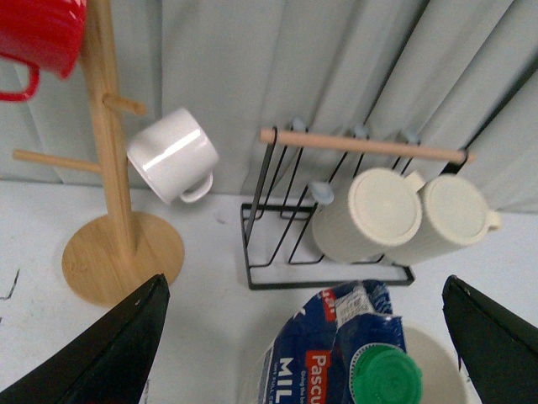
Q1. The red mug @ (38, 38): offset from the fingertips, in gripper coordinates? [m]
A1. left: 0.128 m; up: 0.059 m; forward: 0.115 m

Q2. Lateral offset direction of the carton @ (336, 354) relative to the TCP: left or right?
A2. right

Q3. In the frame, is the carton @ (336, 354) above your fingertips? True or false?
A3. false

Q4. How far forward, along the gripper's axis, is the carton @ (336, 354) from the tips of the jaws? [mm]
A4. 44 mm

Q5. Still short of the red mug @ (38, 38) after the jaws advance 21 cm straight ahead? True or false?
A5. false

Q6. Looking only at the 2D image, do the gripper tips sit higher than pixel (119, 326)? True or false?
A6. true

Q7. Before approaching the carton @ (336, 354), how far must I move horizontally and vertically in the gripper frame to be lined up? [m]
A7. right: 0.029 m; down: 0.097 m

